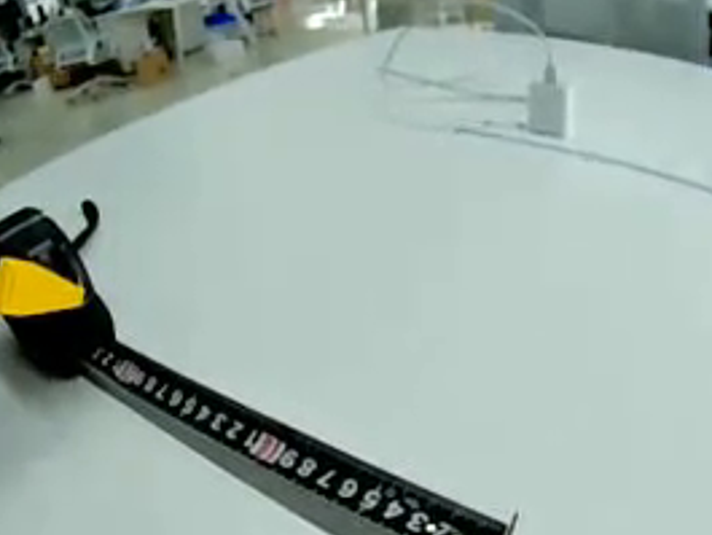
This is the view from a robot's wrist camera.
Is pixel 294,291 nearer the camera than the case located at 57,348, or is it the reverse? The case located at 57,348 is in front.
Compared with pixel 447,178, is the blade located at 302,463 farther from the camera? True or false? false
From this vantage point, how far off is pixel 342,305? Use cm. I'd say 31.8 cm.
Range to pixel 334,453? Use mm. Looks like 217 mm.
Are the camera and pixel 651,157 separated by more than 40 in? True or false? false
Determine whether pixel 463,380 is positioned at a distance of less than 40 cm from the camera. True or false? true
